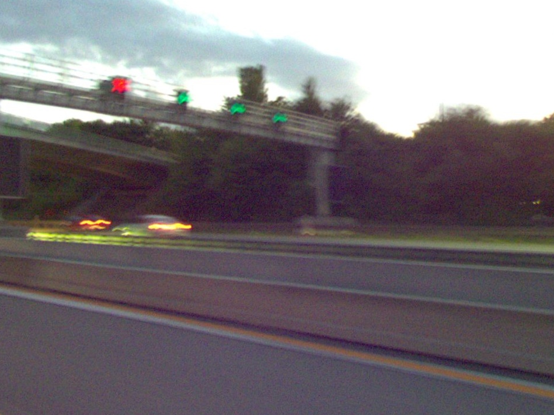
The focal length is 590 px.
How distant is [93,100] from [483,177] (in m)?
22.0

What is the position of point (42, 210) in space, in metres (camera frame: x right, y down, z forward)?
(-27.01, 0.30, 70.06)

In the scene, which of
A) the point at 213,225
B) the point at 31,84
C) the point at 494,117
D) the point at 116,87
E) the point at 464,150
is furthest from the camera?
the point at 213,225

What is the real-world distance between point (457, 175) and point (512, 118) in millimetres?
5068

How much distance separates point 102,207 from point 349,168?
117 feet

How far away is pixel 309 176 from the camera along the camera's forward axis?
4103cm

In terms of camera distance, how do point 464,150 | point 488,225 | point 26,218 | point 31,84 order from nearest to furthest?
point 31,84 → point 488,225 → point 464,150 → point 26,218

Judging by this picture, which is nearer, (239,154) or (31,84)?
(31,84)

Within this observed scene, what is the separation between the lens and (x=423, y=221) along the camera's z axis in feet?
118

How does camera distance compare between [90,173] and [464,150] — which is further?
[90,173]

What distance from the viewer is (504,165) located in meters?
33.3

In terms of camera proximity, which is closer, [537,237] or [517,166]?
[537,237]

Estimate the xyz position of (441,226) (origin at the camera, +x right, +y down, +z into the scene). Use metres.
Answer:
(9.98, 1.16, 34.88)

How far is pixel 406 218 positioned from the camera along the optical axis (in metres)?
37.3

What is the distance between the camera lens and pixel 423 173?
3979cm

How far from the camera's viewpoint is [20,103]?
25230 millimetres

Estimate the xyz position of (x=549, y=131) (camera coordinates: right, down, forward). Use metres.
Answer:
(15.25, -4.15, 31.76)

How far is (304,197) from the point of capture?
4300cm

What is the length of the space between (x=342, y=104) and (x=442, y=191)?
611 inches

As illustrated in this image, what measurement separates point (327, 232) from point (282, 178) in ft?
35.9

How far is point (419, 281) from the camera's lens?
660 centimetres

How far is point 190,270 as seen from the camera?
9353mm

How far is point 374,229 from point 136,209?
3525cm
